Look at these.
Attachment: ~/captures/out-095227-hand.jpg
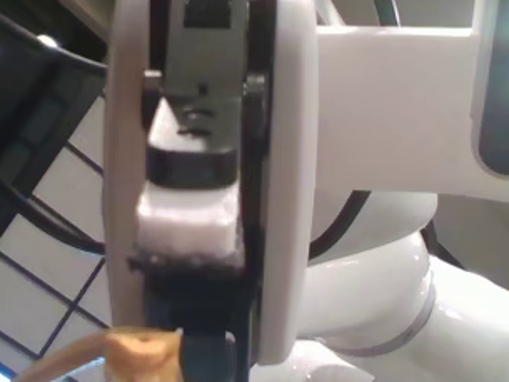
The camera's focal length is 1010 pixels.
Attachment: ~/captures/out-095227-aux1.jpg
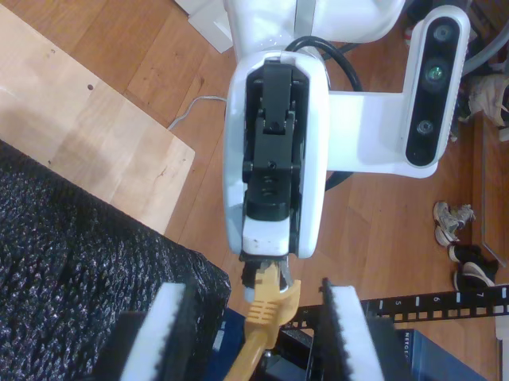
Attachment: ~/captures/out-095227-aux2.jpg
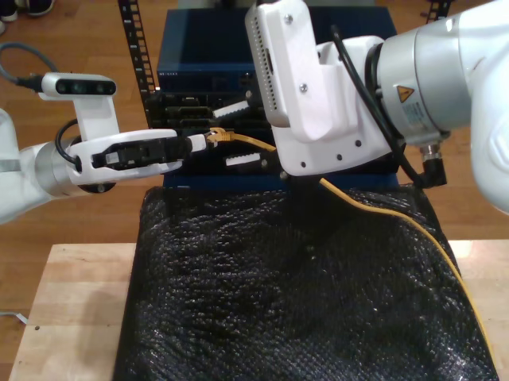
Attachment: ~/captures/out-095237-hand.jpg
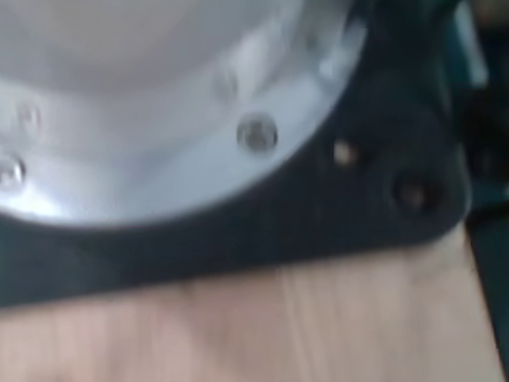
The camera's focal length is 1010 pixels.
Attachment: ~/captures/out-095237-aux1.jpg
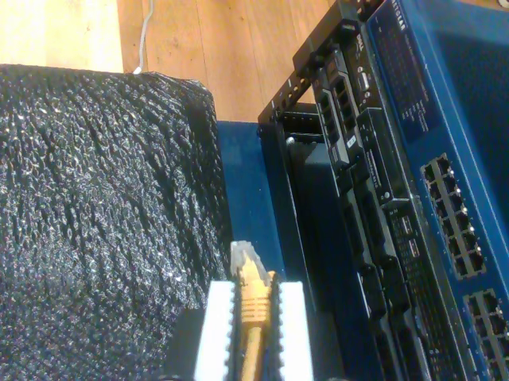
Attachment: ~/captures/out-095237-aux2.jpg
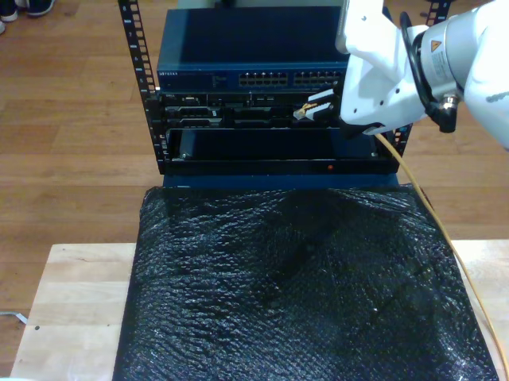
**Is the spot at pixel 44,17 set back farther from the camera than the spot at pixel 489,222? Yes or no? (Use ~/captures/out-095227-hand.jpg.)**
No

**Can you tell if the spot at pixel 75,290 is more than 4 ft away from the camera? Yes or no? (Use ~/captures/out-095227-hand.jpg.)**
Yes

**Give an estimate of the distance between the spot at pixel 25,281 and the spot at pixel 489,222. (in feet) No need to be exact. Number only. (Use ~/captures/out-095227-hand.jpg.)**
6

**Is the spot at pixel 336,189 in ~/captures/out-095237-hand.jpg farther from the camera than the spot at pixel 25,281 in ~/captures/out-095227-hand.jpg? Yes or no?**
No

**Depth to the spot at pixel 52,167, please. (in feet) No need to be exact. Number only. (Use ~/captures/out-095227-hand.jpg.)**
8

